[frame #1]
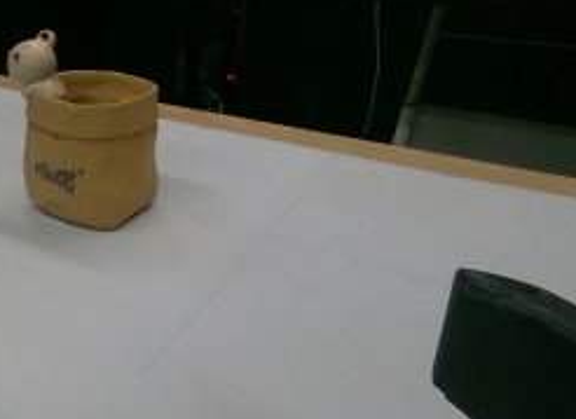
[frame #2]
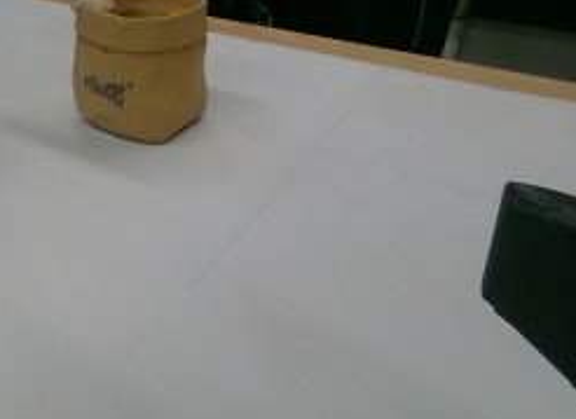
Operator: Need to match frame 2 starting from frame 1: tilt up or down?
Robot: down
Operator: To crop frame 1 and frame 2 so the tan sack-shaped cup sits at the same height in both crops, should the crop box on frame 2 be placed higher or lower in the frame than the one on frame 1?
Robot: higher
